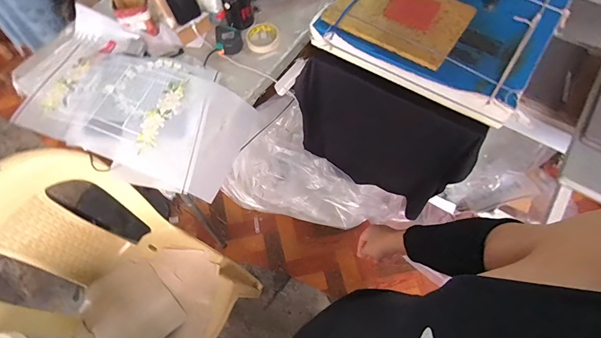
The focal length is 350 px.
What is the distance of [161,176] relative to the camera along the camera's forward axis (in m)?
0.826

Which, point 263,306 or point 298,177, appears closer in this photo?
point 298,177

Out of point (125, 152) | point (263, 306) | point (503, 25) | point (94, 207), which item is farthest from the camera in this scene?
point (94, 207)

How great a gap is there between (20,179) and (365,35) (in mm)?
854

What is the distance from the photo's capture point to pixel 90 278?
1021 millimetres

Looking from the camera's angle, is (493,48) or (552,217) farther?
(552,217)

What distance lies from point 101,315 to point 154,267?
187 mm

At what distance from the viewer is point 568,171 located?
68.6 centimetres

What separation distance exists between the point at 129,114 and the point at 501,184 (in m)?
1.234

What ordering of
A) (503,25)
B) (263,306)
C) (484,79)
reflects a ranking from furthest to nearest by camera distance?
(263,306)
(503,25)
(484,79)

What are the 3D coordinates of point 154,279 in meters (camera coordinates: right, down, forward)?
(-0.447, 0.337, 1.038)

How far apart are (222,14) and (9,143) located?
6.038ft

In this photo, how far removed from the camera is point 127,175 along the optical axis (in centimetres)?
83.3

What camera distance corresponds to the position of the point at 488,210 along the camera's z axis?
4.145ft

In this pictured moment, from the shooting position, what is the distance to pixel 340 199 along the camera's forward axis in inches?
43.22

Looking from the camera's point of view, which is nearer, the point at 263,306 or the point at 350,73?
the point at 350,73

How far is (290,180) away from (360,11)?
651mm

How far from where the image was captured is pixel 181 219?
161.3 centimetres

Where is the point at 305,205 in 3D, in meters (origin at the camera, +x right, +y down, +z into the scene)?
(0.017, 0.129, 1.200)

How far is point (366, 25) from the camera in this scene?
720mm

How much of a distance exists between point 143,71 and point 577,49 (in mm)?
1111

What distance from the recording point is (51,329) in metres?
0.891

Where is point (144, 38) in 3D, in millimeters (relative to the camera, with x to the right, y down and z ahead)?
(-458, -380, 1033)
